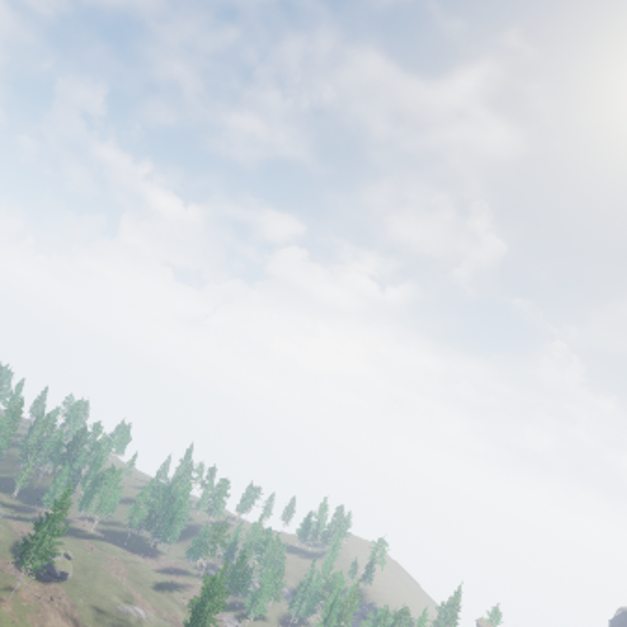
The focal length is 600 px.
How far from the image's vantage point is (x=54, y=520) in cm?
7723

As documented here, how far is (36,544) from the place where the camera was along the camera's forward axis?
76113 mm

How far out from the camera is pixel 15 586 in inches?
2954

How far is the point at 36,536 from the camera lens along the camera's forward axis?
249ft
